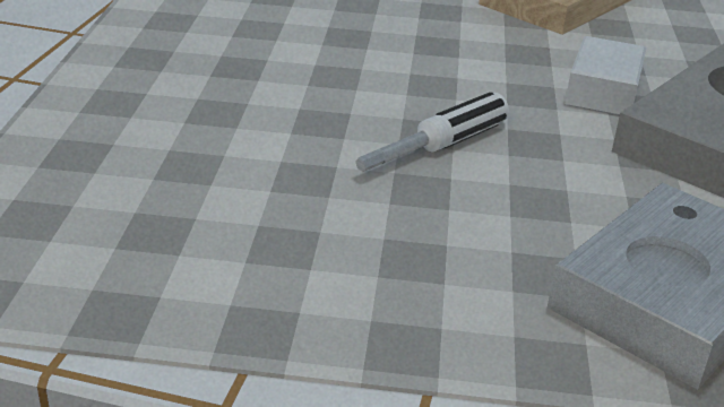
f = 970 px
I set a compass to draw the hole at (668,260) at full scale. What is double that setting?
About 1.0 inches
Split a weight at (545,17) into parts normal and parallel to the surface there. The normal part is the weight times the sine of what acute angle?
About 0°
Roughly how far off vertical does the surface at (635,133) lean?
About 0°
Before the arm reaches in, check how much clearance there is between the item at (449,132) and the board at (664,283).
About 3.0 inches
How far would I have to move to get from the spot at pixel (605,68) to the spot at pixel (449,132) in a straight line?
About 3.3 inches
